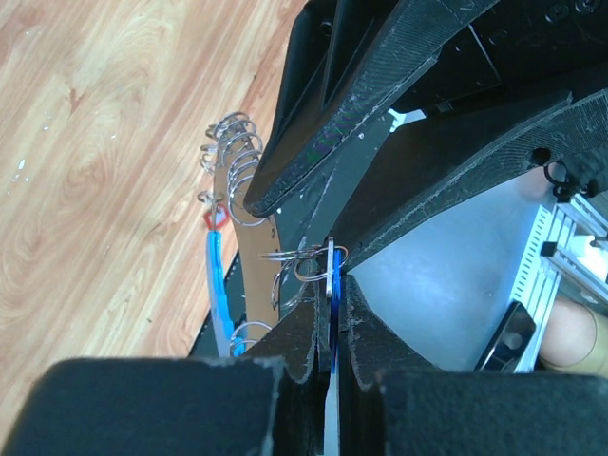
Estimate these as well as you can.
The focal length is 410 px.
Q: distance between point (82, 164) and point (66, 62) in m?
Answer: around 0.094 m
Find the distance between point (206, 79) and the camera. Answer in m.
Answer: around 0.450 m
What's the camera's distance to point (66, 62) in m?
Answer: around 0.393 m
distance camera point (0, 140)
Answer in m.
Answer: around 0.374 m
What distance is point (100, 174) from the camera at in m?
Answer: around 0.408 m
What distance separates point (82, 164) from the camera in m?
Answer: around 0.401 m
Which sits in front relative to the camera, point (575, 209) or point (113, 286)?
Answer: point (113, 286)
What is the direct line distance between point (0, 140) and point (100, 174) in m?
Answer: around 0.079 m
